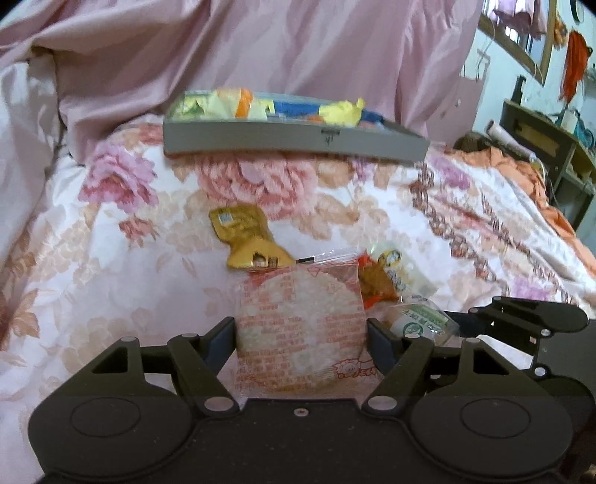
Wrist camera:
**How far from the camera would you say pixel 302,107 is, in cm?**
49.4 cm

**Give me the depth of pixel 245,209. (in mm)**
304 mm

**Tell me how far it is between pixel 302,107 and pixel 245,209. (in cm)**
31.5 cm

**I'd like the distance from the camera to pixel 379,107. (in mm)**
680 mm

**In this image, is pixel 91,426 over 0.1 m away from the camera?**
no

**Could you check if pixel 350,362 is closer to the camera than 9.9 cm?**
no

